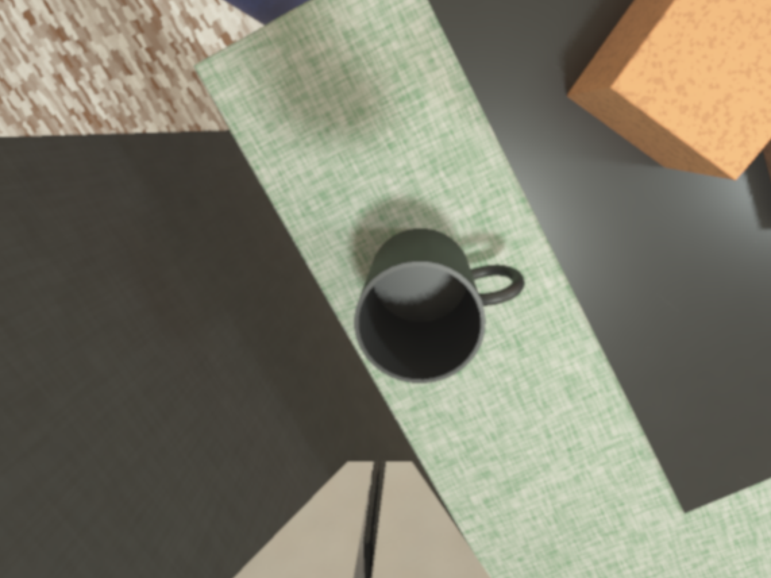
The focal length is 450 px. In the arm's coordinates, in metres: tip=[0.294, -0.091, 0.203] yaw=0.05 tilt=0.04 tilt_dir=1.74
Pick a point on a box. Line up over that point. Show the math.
Box: at (747, 15)
Where the gripper would land: (406, 266)
Gap right in the picture ≈ 0.202 m
Gap up in the picture ≈ 0.153 m
Picture right, in the arm's axes = (cos(yaw), sin(yaw)) = (cos(0.05), sin(0.05)) = (0.999, 0.050)
Picture up, in the arm's axes = (-sin(yaw), cos(yaw)) = (-0.050, 0.999)
Move = gap right × picture right + gap up × picture up = 0.202 × (0.999, 0.050) + 0.153 × (-0.050, 0.999) = (0.194, 0.163) m
New position = tip + move = (0.294, -0.091) + (0.194, 0.163) = (0.488, 0.072) m
Length of the move = √(0.194² + 0.163²) = 0.253 m
Lined up already (within 0.02 m)? 0.253 ≥ 0.02, so no
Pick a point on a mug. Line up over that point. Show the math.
Mug: at (426, 307)
Where the gripper would land: (406, 266)
Gap right in the picture ≈ 0.014 m
Gap up in the picture ≈ -0.069 m
Picture right, in the arm's axes = (cos(yaw), sin(yaw)) = (cos(0.05), sin(0.05)) = (0.999, 0.050)
Picture up, in the arm's axes = (-sin(yaw), cos(yaw)) = (-0.050, 0.999)
Move = gap right × picture right + gap up × picture up = 0.014 × (0.999, 0.050) + (-0.069) × (-0.050, 0.999) = (0.017, -0.068) m
New position = tip + move = (0.294, -0.091) + (0.017, -0.068) = (0.311, -0.159) m
Length of the move = √(0.017² + (-0.068)²) = 0.070 m
Lined up already (within 0.02 m)? 0.070 ≥ 0.02, so no
